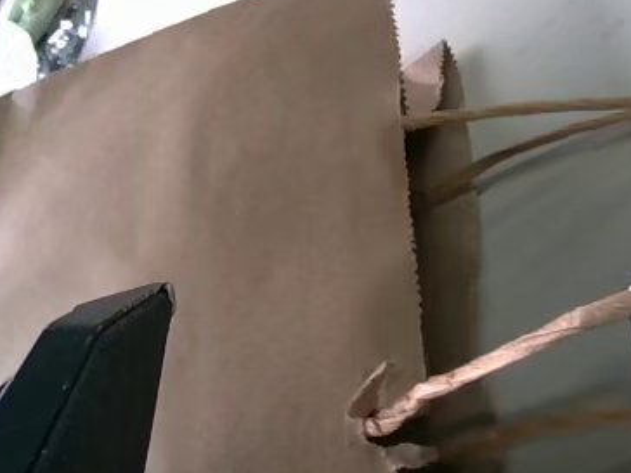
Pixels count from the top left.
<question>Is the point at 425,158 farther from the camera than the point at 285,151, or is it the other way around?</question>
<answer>the point at 425,158</answer>
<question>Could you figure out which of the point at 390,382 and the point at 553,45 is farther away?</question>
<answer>the point at 553,45</answer>
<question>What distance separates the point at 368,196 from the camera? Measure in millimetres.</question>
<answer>134 millimetres</answer>
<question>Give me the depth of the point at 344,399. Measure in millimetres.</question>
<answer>116 millimetres</answer>
